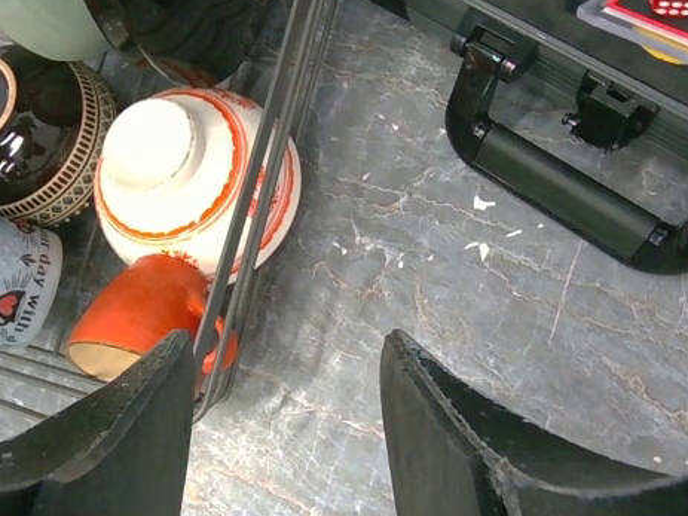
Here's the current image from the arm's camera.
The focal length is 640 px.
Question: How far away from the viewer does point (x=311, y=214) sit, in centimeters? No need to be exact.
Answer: 36 cm

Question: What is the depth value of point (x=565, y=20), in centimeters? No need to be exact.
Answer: 29 cm

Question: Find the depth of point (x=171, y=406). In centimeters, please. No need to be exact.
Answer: 11 cm

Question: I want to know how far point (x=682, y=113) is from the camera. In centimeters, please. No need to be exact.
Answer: 27 cm

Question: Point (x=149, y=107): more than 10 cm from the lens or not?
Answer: Yes

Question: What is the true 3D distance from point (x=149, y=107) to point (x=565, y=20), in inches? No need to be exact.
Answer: 8 in

